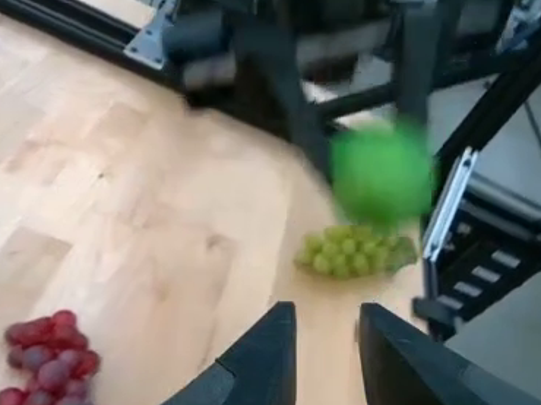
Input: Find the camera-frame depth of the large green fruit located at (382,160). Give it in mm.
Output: Approximately 201 millimeters
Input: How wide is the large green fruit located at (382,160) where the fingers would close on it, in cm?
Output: Approximately 4.5 centimeters
